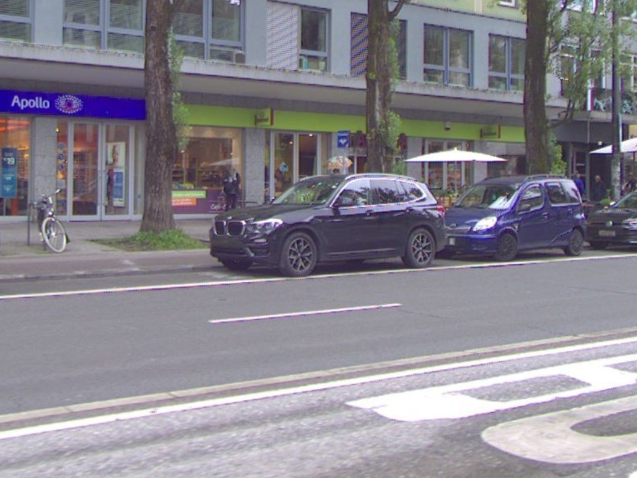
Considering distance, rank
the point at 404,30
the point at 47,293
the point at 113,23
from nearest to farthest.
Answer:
the point at 47,293 → the point at 113,23 → the point at 404,30

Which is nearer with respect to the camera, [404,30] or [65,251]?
[65,251]

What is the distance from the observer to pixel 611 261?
15.8 meters

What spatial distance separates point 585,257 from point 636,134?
756 inches

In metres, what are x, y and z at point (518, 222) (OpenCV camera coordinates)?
(3.97, -0.38, 17.56)

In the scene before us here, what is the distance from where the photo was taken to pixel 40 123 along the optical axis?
2150 centimetres

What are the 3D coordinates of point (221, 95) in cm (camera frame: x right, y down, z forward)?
(-311, -442, 2541)

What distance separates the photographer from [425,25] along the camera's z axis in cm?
3337

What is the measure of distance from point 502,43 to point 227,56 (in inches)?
545

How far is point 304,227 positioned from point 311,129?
14809 mm

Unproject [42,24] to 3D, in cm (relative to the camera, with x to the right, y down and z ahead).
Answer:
(-771, -577, 2128)

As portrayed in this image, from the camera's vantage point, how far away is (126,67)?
71.0 feet

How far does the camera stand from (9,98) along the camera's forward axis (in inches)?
815

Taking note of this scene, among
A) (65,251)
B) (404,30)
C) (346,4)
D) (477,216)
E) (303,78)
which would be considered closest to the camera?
(65,251)

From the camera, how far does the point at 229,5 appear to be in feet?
87.7

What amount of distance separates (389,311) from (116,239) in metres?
9.48

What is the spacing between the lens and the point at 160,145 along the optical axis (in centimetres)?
1759

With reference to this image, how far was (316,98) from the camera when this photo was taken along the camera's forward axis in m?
28.0

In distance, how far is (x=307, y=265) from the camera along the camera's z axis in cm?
1421

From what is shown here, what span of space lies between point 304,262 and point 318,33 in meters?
16.7

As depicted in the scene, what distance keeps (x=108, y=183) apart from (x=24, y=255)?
11074 mm

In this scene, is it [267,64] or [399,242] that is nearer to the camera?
[399,242]

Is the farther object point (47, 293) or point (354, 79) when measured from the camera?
point (354, 79)
